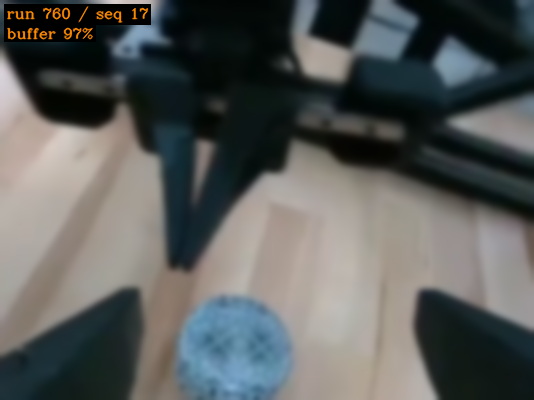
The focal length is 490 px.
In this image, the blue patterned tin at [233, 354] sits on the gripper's left.
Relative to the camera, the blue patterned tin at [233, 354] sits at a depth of 26.1 centimetres.
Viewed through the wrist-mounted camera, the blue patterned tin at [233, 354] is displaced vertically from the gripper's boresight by 9.9 centimetres down.
